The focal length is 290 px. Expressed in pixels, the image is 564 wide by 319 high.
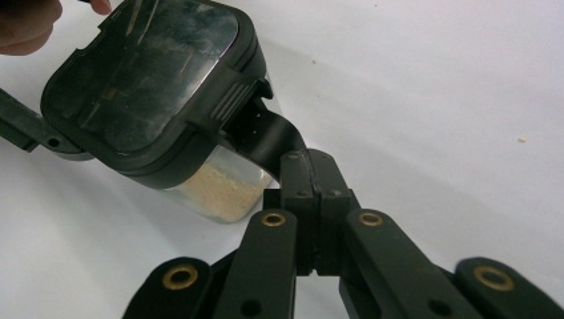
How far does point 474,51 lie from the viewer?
0.572ft

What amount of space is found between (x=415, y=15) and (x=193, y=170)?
0.18m

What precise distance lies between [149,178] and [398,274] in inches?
3.26

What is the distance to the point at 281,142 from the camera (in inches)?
3.64

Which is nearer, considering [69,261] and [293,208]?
[293,208]

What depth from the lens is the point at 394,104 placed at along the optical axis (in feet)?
0.57

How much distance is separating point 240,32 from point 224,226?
0.11m

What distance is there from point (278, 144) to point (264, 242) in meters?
0.04

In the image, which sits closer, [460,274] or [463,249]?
[460,274]

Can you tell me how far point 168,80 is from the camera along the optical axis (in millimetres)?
103

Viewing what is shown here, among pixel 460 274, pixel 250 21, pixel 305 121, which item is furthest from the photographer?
pixel 305 121

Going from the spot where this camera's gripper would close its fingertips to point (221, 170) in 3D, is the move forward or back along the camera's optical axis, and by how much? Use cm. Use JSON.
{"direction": "forward", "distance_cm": 2.4}

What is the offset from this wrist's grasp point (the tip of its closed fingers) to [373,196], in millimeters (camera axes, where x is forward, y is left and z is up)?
(41, -40, -13)

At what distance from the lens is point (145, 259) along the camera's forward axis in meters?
0.17

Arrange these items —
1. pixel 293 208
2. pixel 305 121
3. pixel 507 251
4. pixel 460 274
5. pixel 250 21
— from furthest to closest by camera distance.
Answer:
pixel 305 121, pixel 507 251, pixel 250 21, pixel 293 208, pixel 460 274

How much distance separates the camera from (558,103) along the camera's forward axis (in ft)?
0.49

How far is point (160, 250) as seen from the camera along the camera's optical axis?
6.79 inches

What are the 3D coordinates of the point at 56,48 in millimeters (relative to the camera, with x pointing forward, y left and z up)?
(289, 227, 112)

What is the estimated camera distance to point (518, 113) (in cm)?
15.2

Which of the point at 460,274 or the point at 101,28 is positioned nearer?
the point at 460,274

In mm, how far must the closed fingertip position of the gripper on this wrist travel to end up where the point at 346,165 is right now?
59

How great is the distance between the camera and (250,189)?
158mm

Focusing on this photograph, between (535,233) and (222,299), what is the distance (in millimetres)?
147

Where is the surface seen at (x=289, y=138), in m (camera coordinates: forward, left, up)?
(0.094, -0.003, 0.007)

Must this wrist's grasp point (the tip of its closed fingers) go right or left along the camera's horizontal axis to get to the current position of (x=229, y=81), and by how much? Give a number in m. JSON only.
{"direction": "left", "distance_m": 0.027}

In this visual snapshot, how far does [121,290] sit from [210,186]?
0.09 metres

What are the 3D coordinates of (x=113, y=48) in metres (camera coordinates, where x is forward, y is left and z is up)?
(0.116, 0.068, 0.045)
